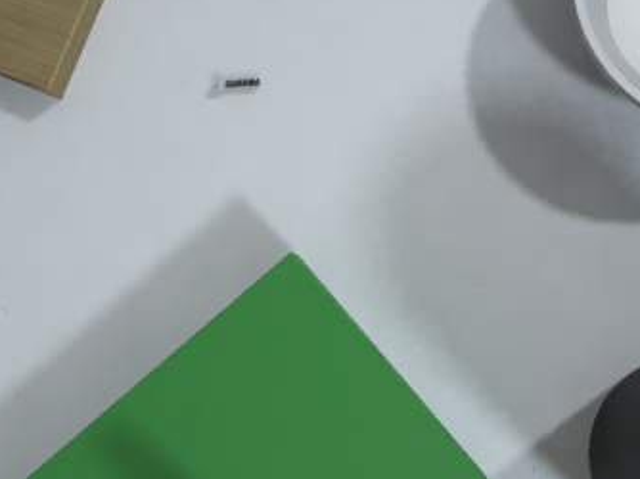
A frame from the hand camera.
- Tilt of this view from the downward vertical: 5°
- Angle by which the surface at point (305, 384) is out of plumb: 90°
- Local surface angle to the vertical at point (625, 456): 4°
